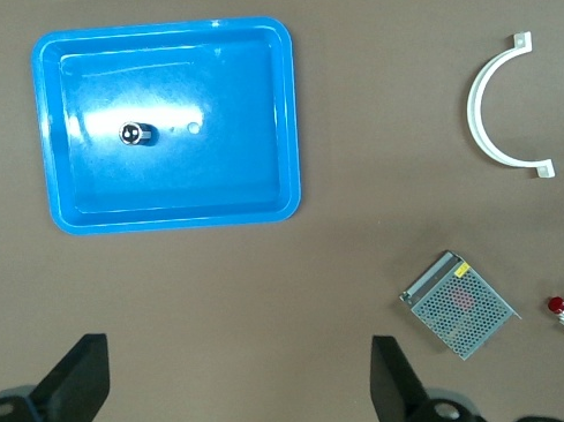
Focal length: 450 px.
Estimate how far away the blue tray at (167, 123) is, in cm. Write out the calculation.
Physical span ≈ 33.3 cm
Edge pixels: (40, 134), (295, 117)
Apparent span = √((295 − 40)² + (134 − 117)²) = 256 px
Depth = focal length × physical span ÷ apparent span = 450 × 33.3 ÷ 256 = 58.5 cm
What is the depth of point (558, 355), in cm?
66.0
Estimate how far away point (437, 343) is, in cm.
65.4
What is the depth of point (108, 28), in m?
0.569
